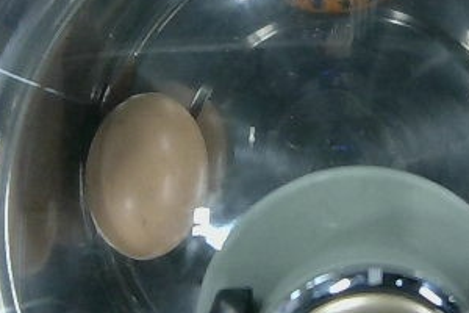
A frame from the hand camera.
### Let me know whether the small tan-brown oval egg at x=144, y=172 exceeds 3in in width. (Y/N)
N.

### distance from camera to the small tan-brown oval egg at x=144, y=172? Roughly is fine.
10in.

